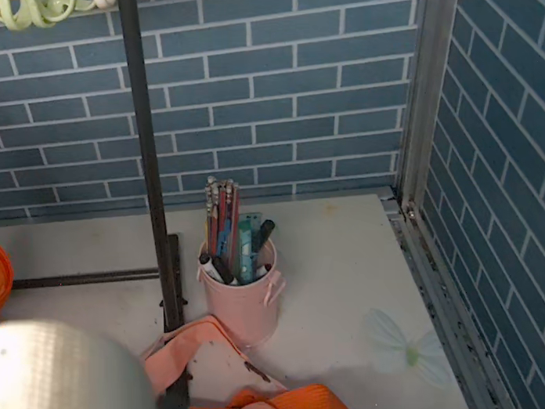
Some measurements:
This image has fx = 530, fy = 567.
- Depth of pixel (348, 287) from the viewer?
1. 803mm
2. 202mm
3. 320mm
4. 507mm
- 1.
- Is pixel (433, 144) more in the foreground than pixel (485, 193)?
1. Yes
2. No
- 2.
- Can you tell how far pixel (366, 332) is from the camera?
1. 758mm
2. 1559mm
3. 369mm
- 1.
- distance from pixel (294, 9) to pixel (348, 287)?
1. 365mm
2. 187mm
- 1.
